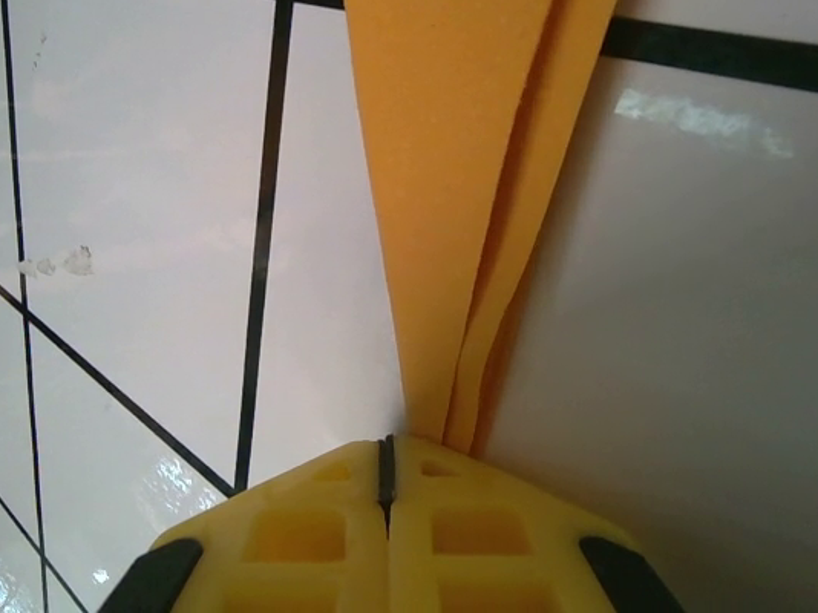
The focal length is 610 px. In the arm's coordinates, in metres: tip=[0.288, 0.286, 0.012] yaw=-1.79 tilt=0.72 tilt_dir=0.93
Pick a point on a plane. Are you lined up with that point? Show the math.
Plane: pixel (475, 138)
Going straight down, the gripper lands at: (400, 466)
Error right in the image ≈ 0.016 m
Error up in the image ≈ 0.051 m
Image right, in the arm's axes = (cos(yaw), sin(yaw)) = (cos(-1.79), sin(-1.79)) = (-0.217, -0.976)
Image up, in the arm's axes = (-sin(yaw), cos(yaw)) = (0.976, -0.217)
Move = error right × image right + error up × image up = 0.016 × (-0.217, -0.976) + 0.051 × (0.976, -0.217) = (0.046, -0.027) m
New position = tip + move = (0.288, 0.286) + (0.046, -0.027) = (0.334, 0.259) m
Length of the move = √(0.046² + (-0.027)²) = 0.053 m
Lined up (within 0.02 m)? 0.053 ≥ 0.02, so no
